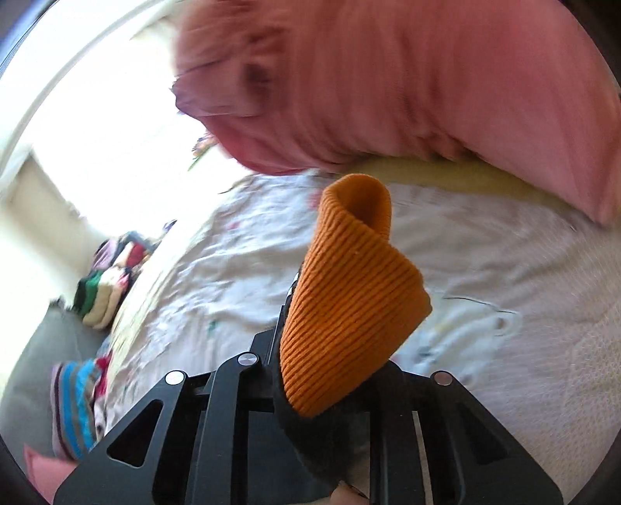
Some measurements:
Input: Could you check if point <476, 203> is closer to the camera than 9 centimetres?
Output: no
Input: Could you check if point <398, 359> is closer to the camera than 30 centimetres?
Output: yes
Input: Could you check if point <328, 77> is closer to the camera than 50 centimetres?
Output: yes
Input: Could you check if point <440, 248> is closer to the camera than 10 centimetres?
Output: no
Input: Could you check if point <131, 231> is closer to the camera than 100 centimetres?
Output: no
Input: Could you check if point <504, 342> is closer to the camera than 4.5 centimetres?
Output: no
